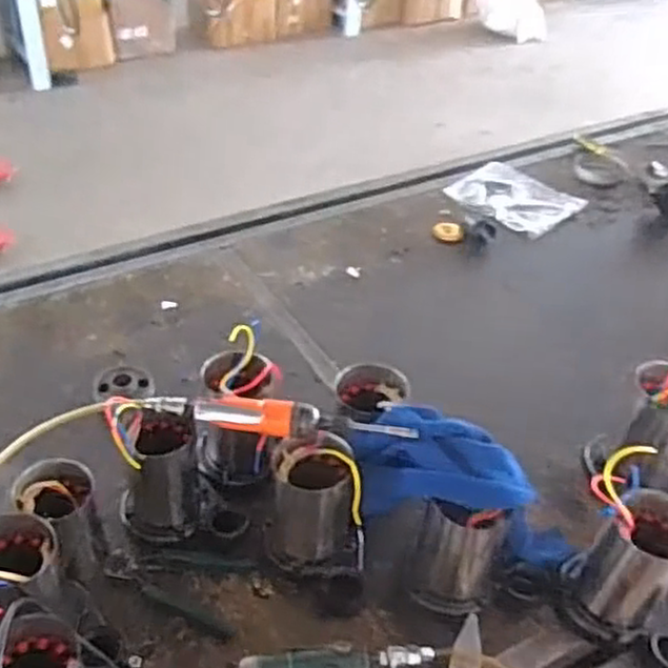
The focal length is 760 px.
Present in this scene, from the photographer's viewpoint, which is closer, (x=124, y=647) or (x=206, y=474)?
(x=124, y=647)

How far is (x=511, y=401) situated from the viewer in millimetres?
1233

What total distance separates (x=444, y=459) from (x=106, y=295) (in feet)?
2.414

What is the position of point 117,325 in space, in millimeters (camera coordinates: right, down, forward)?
(-364, -13, 1262)

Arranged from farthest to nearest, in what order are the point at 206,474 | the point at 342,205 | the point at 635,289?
the point at 342,205, the point at 635,289, the point at 206,474

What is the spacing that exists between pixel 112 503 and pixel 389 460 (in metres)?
0.383

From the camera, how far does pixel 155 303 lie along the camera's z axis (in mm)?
1303

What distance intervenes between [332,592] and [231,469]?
0.212m

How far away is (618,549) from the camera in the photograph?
2.665 feet

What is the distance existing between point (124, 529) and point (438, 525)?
407 millimetres

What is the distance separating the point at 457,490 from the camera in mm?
818

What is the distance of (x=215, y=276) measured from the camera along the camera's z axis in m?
1.373

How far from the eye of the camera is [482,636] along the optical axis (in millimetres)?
887

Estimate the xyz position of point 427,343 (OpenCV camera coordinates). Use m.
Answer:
(0.157, 0.020, 1.325)

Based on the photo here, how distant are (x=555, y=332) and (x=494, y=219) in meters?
0.319

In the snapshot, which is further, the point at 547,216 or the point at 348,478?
the point at 547,216

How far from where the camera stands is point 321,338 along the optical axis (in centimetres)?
128.6

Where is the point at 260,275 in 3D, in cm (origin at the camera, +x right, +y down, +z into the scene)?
(-13.5, -10.2, 138.4)

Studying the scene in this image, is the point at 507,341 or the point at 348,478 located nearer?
the point at 348,478

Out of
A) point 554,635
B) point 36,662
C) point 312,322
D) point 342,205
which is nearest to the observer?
point 36,662

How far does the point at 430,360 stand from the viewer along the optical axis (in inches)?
51.00

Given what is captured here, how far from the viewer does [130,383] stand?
1.129 metres

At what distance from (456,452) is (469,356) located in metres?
0.500
